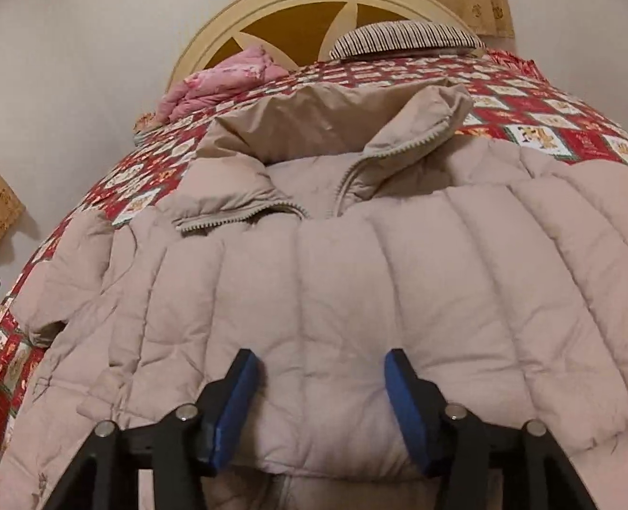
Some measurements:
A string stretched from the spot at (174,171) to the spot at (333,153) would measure 33 cm.
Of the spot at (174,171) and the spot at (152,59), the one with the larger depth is the spot at (152,59).
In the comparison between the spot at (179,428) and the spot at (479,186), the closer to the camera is the spot at (179,428).
